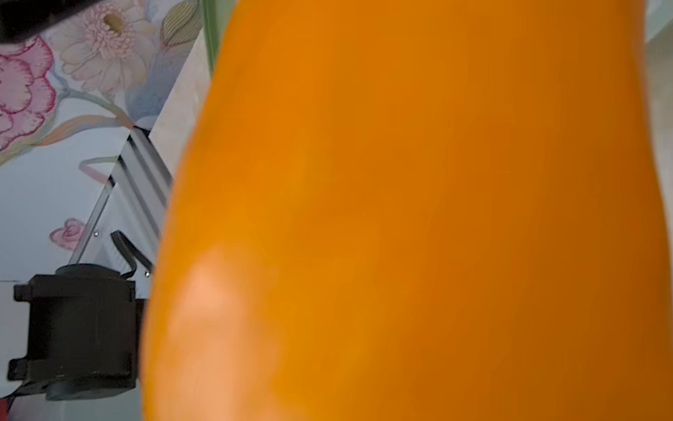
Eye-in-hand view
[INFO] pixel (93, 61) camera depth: 62.9 centimeters
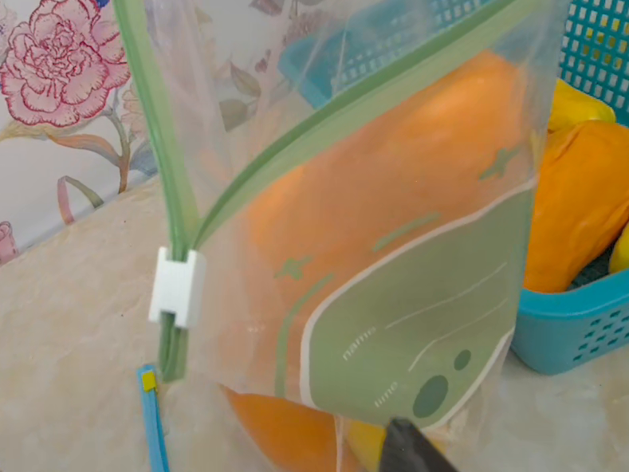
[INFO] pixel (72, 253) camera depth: 52.2 centimeters
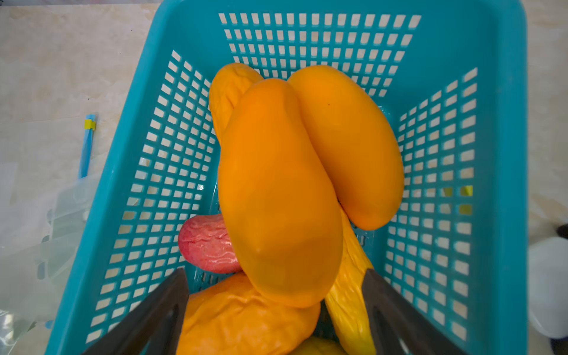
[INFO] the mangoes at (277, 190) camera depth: 11.5 centimeters
